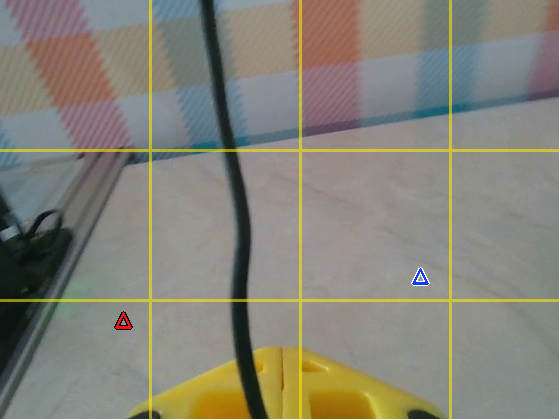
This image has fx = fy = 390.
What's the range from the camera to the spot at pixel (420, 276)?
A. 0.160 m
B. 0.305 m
B.
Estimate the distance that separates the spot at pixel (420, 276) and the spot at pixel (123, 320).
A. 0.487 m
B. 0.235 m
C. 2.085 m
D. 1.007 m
B.
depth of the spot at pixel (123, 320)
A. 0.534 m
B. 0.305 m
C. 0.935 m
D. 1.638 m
B.
